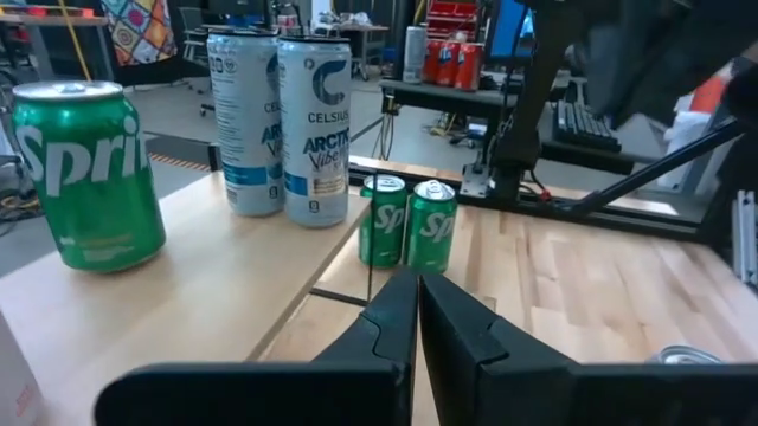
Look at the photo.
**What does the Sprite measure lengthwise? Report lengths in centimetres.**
Around 12.5 cm

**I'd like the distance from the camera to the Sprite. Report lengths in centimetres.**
Around 23.0 cm

